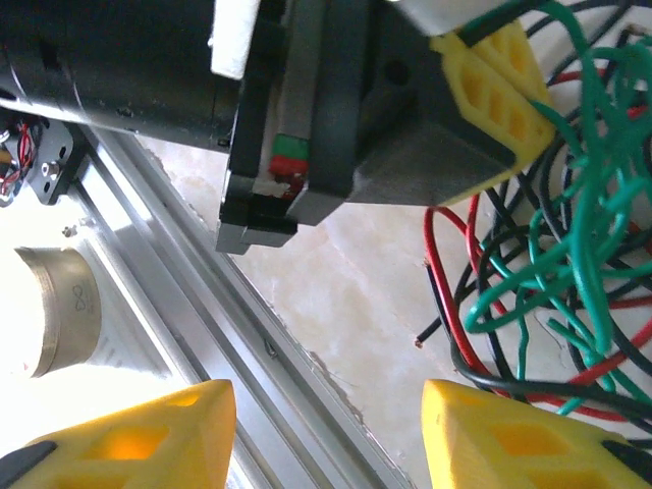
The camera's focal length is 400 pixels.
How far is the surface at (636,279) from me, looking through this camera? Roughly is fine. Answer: ~0.14 m
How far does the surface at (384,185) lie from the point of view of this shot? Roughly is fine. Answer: ~0.12 m
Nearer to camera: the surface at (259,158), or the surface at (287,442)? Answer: the surface at (259,158)
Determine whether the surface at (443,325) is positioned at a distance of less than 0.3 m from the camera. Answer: yes
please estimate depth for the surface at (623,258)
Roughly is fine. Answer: ~0.14 m
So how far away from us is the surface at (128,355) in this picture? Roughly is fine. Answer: ~0.28 m
